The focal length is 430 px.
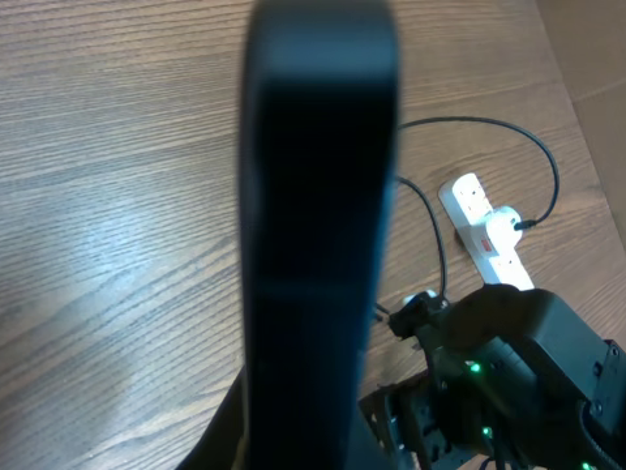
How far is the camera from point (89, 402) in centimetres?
30.4

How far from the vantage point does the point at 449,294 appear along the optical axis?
0.551 meters

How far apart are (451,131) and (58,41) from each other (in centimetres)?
49.2

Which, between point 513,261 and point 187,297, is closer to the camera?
point 187,297

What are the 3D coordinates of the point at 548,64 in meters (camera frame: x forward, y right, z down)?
(0.815, 0.429, -0.312)

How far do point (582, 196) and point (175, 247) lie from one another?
2.423ft

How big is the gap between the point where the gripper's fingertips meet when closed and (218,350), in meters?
0.292

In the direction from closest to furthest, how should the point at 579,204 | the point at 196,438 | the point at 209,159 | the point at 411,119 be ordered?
the point at 196,438, the point at 209,159, the point at 411,119, the point at 579,204

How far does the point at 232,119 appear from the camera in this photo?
0.418 m

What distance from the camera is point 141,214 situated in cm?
35.1

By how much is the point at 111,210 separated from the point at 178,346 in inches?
4.98

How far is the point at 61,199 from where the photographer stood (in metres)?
0.317

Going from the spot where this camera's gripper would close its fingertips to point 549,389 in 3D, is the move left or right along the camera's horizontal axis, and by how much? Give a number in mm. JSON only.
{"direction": "right", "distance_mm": 138}

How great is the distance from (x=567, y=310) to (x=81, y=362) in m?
0.326

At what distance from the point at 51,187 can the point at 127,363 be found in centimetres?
15.2

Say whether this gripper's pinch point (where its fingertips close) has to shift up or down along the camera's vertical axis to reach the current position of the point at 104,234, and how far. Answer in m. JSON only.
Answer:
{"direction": "up", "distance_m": 0.034}

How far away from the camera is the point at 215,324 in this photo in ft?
1.218

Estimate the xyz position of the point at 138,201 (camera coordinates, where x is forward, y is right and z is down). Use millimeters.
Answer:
(351, -150, -28)

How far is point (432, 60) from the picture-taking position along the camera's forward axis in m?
0.618

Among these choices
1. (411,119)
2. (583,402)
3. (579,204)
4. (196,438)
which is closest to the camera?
(583,402)

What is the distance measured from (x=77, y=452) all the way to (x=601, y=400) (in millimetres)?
337

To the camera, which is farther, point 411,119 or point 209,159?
point 411,119

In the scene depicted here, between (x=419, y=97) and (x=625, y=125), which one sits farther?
(x=625, y=125)

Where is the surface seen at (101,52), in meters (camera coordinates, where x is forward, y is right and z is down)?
(0.354, -0.186, -0.160)

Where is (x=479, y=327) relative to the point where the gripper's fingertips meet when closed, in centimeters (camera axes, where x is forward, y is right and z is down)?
(16.0, 10.5, 1.9)

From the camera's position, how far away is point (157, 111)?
1.228 ft

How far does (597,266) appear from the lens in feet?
2.557
